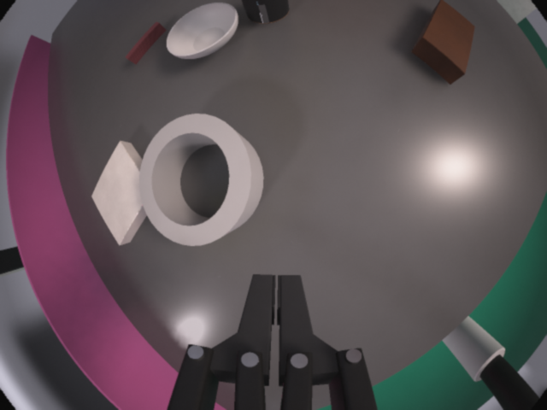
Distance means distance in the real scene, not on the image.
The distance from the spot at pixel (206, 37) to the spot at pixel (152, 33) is 9.7 cm.
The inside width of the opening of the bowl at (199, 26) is 8.6 cm.
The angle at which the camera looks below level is 81 deg.
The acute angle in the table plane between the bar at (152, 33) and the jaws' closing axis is 49 deg.
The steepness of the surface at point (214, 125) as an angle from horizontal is 0 deg.
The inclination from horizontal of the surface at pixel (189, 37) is 35 deg.
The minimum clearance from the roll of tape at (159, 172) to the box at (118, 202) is 0.6 cm.
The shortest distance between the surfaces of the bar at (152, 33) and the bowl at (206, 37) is 5.2 cm.
